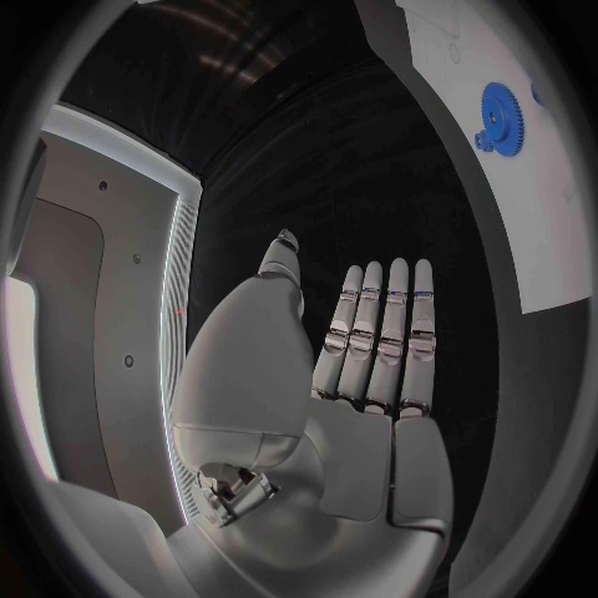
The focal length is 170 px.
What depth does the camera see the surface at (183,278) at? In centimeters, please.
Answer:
Approximately 115.9 cm
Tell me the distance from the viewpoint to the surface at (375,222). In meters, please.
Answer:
Approximately 0.480 m
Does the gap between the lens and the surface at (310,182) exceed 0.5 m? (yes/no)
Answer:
Yes
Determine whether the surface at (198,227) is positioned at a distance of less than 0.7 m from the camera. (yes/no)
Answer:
No
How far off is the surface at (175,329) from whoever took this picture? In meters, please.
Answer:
Approximately 1.055 m
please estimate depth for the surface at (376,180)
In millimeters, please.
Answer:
Approximately 487 mm
